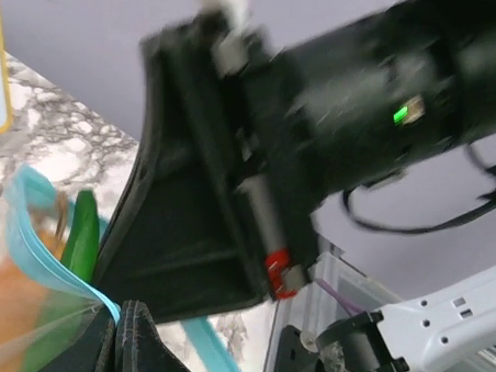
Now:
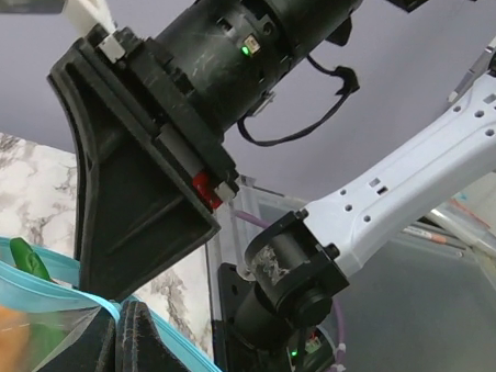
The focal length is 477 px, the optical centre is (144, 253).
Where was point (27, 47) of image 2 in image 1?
hidden
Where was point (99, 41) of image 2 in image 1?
moved
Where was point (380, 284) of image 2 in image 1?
out of view
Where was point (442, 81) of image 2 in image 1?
out of view
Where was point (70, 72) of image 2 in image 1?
moved
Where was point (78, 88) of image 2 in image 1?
moved
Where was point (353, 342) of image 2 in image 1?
out of view
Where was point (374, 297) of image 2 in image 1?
out of view
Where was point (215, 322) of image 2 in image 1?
out of view
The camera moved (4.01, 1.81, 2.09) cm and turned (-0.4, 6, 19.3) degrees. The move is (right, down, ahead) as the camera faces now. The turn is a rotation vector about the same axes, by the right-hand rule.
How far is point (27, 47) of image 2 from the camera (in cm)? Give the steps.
In image 1: hidden, so can't triangulate
Depth: about 62.4 cm
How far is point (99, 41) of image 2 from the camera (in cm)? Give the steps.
In image 1: it moved, so can't triangulate
Depth: about 19.2 cm
